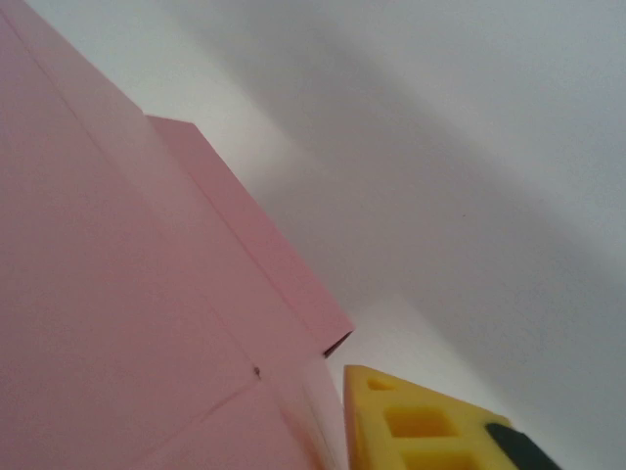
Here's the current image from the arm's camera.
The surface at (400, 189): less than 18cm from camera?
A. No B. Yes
A
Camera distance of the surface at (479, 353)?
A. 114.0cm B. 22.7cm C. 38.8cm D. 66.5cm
B
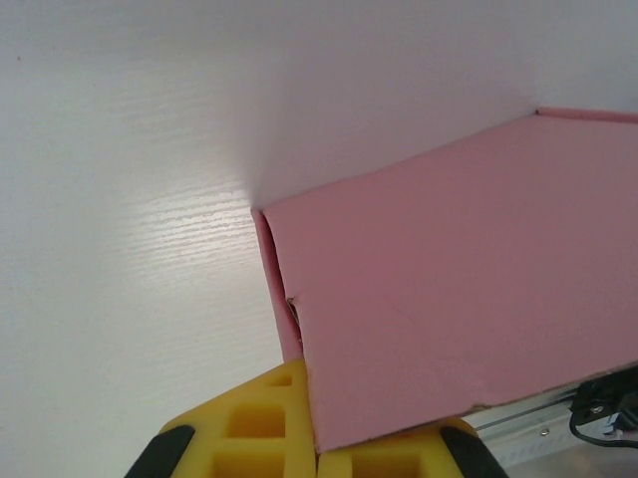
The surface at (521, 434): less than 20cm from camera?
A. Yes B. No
B
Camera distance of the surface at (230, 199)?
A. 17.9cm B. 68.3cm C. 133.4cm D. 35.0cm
A
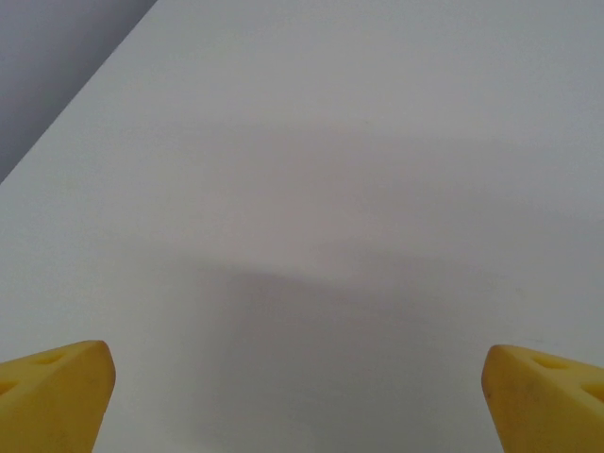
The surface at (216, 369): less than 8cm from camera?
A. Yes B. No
B
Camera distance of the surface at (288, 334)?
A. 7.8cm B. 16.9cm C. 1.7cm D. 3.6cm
B
